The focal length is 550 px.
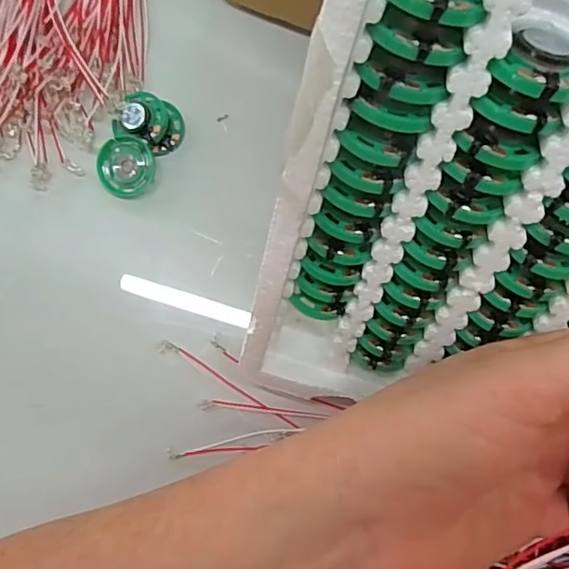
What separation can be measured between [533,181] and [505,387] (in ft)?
0.197

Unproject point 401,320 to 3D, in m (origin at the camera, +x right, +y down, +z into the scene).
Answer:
(0.044, 0.014, 0.211)

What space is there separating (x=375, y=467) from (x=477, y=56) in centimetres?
11.5

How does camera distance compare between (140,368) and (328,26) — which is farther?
(140,368)

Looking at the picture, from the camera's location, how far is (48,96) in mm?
271

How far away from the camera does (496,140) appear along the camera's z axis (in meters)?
0.159

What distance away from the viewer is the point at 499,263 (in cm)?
18.4

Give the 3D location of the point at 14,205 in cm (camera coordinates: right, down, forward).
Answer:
(-13.2, -3.9, 27.2)

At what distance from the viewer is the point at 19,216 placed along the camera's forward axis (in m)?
0.271

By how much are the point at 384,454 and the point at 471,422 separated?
26 mm

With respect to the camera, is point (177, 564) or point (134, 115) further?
point (134, 115)

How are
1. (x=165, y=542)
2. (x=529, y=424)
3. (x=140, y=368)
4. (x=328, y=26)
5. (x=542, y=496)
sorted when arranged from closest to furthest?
(x=328, y=26), (x=529, y=424), (x=165, y=542), (x=542, y=496), (x=140, y=368)

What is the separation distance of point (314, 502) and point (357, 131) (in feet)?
0.367

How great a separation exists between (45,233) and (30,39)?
0.094 metres

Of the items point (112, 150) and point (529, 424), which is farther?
point (112, 150)

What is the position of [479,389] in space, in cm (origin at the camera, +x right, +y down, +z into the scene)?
(5.4, 2.9, 15.5)

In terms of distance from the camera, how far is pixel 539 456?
0.640 ft

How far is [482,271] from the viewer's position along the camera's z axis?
189 millimetres

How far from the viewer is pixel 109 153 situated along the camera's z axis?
0.268 metres

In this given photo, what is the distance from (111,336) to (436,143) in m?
0.178

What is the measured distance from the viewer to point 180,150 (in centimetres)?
28.1

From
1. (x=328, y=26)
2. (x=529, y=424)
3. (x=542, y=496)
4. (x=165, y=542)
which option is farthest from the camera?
(x=542, y=496)

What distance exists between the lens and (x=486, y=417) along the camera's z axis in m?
0.153
